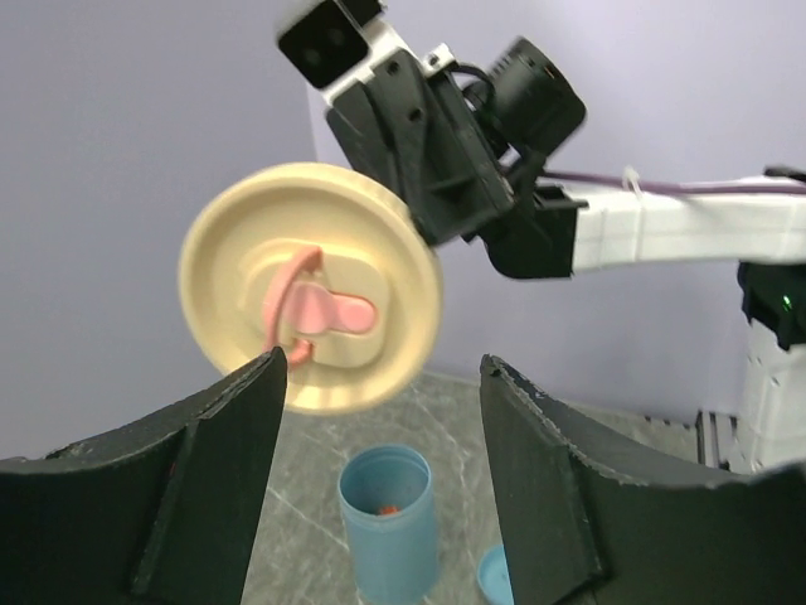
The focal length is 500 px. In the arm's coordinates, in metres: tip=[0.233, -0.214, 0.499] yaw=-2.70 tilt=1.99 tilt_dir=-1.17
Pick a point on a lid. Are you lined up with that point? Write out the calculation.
Lid: pixel (309, 261)
Where the gripper would land if lowered straight down: below the image
Gap right in the image ≈ -0.032 m
Gap up in the image ≈ 0.061 m
Image right, in the arm's axes = (cos(yaw), sin(yaw)) = (cos(-2.70), sin(-2.70)) = (-0.904, -0.427)
Image up, in the arm's axes = (-sin(yaw), cos(yaw)) = (0.427, -0.904)
Move = gap right * image right + gap up * image up = -0.032 * (-0.904, -0.427) + 0.061 * (0.427, -0.904) = (0.055, -0.041) m
Target = tip + move = (0.233, -0.214) + (0.055, -0.041) = (0.288, -0.255) m
Distance to move = sqrt(0.055^2 + (-0.041)^2) = 0.069 m
Lined up (within 0.02 m)? 0.069 >= 0.02, so no
